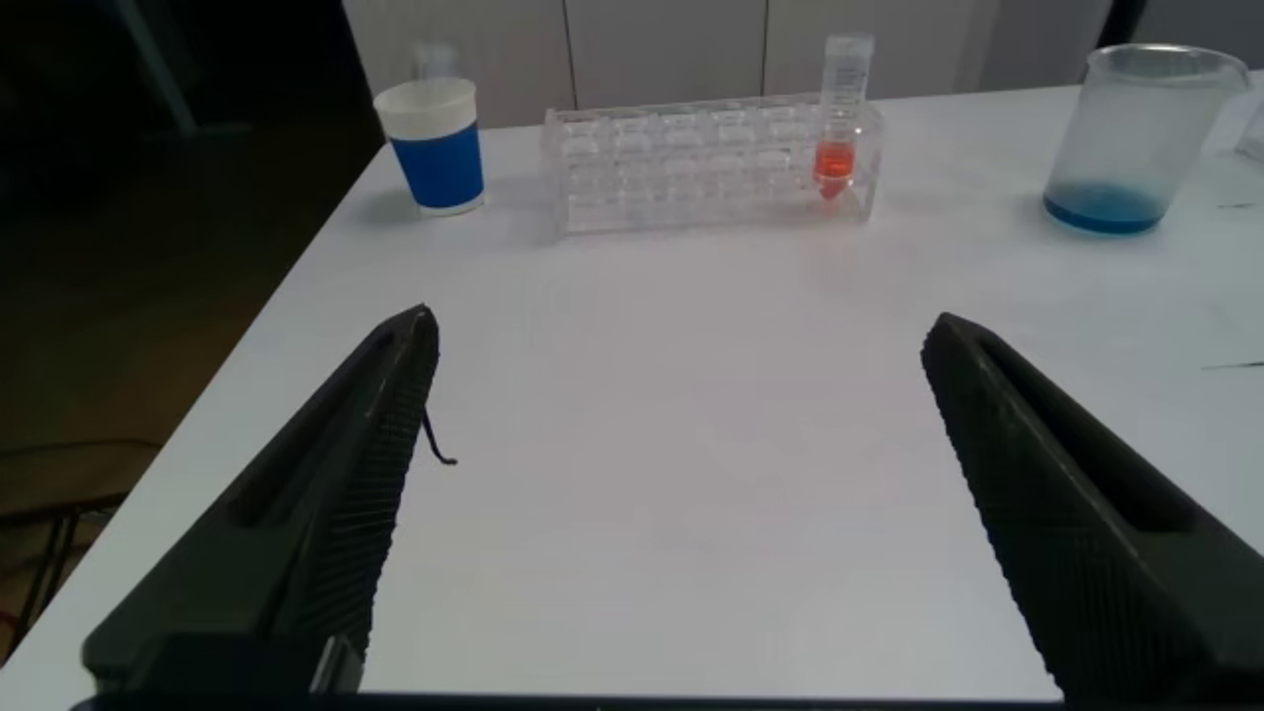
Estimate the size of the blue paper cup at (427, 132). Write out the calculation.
Physical size ~ 10.9 cm
Edges: (422, 79), (435, 215)
Size in pixels = sqrt((435 - 422)**2 + (215 - 79)**2) = 137 px
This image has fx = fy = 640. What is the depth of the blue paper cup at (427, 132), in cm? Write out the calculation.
Distance = focal length * physical size / size in pixels = 640 * 10.9 / 137 = 50.9 cm
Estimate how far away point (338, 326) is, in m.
0.421
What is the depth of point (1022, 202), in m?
0.478
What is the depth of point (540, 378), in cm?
36.9
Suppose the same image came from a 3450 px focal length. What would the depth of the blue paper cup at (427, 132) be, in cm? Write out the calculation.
Distance = focal length * physical size / size in pixels = 3450 * 10.9 / 137 = 274.5 cm
